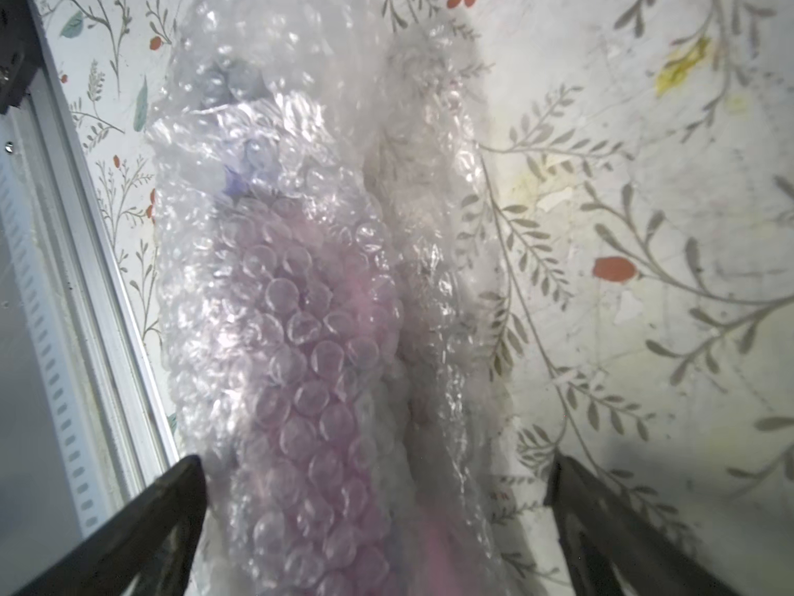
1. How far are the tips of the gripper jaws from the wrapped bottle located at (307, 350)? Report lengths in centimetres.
About 4 centimetres from the wrapped bottle located at (307, 350).
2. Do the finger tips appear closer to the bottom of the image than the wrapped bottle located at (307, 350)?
Yes.
